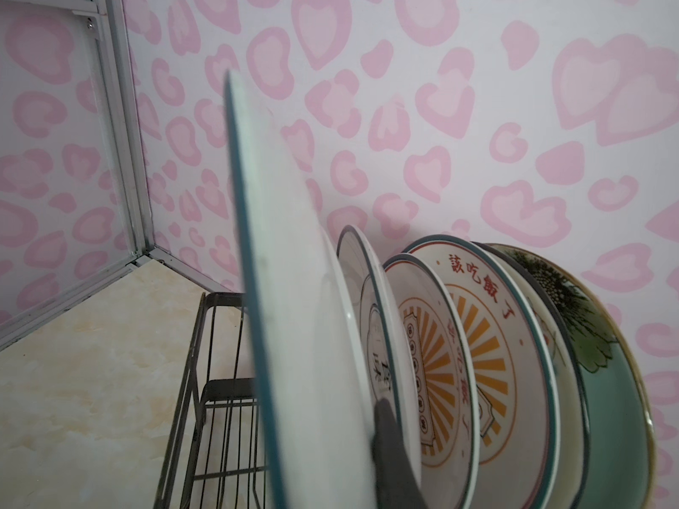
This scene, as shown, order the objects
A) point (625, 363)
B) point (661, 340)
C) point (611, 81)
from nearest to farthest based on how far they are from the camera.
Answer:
point (625, 363) → point (611, 81) → point (661, 340)

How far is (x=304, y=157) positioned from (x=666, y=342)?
1.676ft

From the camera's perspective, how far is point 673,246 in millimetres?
287

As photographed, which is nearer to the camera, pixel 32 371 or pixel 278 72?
pixel 278 72

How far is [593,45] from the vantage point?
24.8cm

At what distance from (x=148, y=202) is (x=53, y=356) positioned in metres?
0.281

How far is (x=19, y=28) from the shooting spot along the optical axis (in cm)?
35.5

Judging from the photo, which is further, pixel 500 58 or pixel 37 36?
pixel 37 36

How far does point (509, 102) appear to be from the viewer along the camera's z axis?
291mm

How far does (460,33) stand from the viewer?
28.2 centimetres

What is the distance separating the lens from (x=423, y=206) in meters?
0.375

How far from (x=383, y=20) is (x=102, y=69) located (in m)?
0.409

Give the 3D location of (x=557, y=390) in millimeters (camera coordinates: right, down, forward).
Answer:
(114, 66, 143)

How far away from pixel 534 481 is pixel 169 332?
1.730ft

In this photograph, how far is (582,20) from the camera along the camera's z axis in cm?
24.5

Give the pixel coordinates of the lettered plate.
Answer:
(301, 308)

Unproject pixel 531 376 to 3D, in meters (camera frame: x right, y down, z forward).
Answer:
(0.108, 0.064, 0.154)

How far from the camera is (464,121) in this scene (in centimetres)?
31.4
